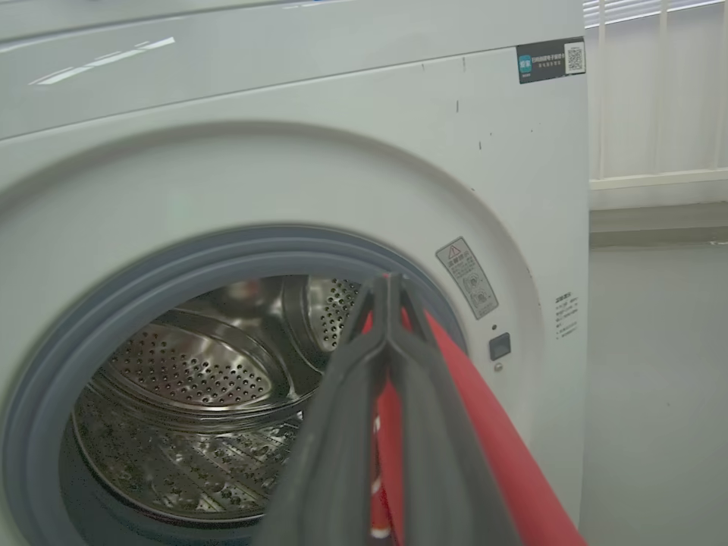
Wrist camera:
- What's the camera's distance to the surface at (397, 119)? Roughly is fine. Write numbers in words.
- twenty-two centimetres
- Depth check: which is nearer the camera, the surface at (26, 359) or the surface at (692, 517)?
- the surface at (26, 359)
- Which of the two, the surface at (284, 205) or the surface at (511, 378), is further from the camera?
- the surface at (511, 378)
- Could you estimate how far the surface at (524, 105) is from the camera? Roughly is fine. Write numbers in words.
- twenty-five centimetres
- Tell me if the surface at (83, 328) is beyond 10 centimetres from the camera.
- yes
